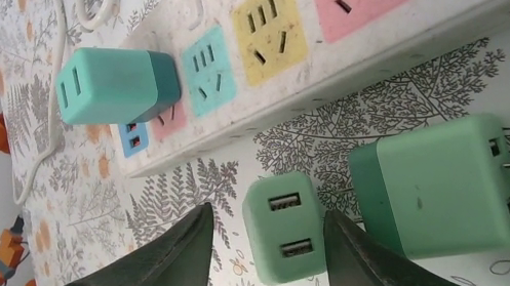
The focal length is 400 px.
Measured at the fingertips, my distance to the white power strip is 8.2 cm.
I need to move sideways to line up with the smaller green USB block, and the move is 0.7 cm right.
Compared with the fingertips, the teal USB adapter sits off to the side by 6.9 cm left.
